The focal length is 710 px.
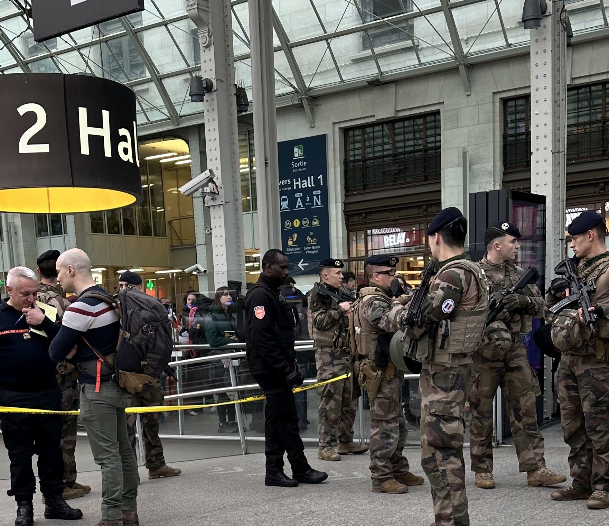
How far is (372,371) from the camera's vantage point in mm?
5525

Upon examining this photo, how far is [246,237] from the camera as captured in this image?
23599mm

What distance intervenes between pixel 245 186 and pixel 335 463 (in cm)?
1851

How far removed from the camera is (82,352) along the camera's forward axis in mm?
4616

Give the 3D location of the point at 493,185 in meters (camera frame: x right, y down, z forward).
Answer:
(5.06, -2.08, 19.19)

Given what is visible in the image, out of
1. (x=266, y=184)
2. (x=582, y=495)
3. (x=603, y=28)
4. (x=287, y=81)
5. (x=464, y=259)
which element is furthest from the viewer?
(x=287, y=81)

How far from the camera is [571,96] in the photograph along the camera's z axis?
61.1 ft

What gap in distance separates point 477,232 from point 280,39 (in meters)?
15.2

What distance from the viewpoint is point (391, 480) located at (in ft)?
17.9

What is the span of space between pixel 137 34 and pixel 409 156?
9.23 meters

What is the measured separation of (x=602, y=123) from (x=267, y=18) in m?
10.2

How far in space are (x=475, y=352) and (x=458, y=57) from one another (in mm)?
15528

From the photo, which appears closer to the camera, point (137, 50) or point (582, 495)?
point (582, 495)

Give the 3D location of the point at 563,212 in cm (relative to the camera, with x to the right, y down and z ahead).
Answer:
(299, -58, 823)

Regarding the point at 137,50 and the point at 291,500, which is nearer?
the point at 291,500

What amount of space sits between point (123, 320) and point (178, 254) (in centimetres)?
2589

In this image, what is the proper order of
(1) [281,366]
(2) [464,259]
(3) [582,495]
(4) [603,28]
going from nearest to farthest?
(2) [464,259], (3) [582,495], (1) [281,366], (4) [603,28]

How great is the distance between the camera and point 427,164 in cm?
2066

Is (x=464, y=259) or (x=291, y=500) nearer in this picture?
(x=464, y=259)

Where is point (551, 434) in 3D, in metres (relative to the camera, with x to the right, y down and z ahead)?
(2.59, 1.80, 7.43)

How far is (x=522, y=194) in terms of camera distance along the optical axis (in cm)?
737

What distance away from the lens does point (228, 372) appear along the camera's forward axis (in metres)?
8.22

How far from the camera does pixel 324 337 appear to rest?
733cm
